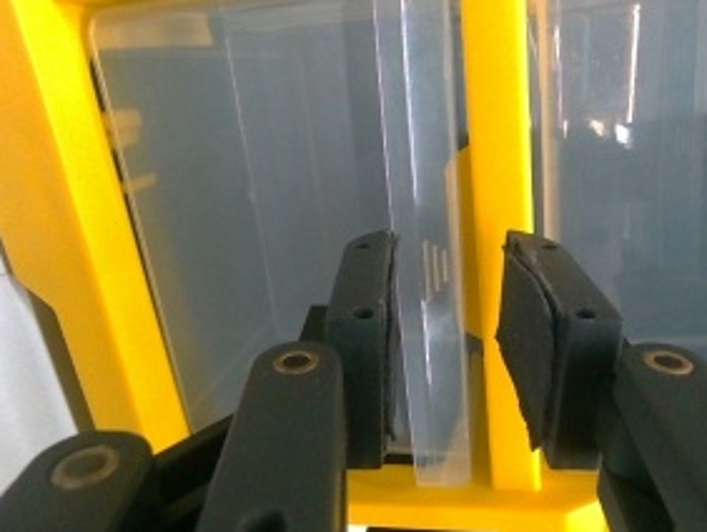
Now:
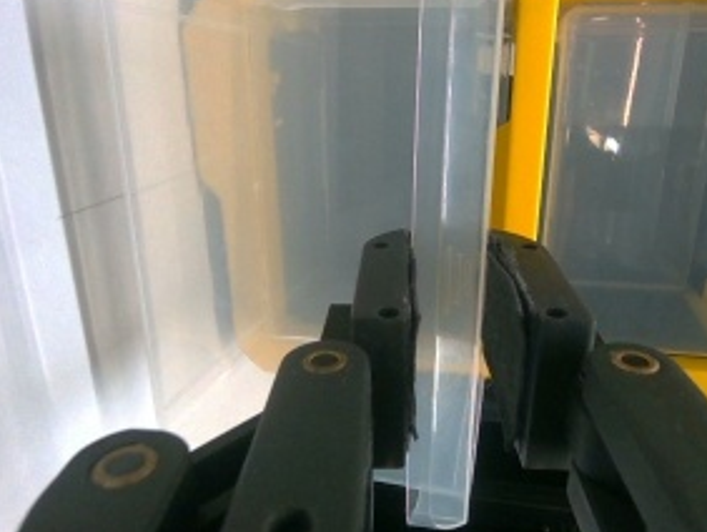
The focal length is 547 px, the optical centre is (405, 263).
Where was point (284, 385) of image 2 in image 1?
on the gripper
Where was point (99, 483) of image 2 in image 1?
on the gripper
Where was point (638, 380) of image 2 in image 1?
on the gripper
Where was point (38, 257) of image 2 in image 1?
out of view
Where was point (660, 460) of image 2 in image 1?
on the gripper
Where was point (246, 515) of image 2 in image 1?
on the gripper
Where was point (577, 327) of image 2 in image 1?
on the gripper
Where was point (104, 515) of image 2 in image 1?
on the gripper
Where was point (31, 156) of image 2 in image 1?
out of view
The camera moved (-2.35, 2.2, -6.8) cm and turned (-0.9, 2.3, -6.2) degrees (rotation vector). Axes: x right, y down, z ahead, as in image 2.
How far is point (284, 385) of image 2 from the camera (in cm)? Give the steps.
Match in image 1: it moves with the camera, so can't triangulate
Depth: about 6.7 cm
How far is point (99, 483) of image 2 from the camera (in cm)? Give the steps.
Match in image 1: it moves with the camera, so can't triangulate
Depth: about 5.5 cm
